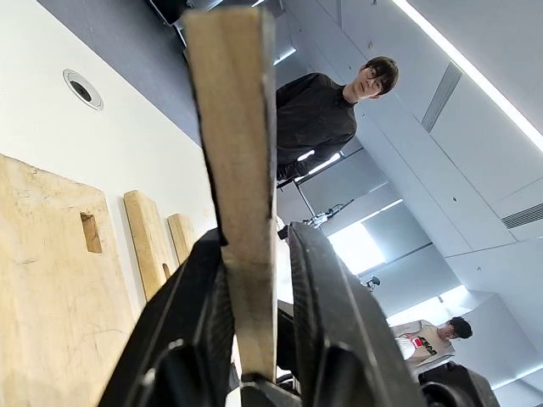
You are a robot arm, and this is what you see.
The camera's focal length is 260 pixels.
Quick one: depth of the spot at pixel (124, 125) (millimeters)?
402 mm.
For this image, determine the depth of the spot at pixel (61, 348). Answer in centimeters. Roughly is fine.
15 cm.
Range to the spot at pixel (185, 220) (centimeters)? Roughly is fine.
38 cm.
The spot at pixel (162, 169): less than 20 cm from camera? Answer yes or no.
No.
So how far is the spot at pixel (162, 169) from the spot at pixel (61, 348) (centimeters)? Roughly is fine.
35 cm.
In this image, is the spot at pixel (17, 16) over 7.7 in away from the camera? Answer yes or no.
Yes.
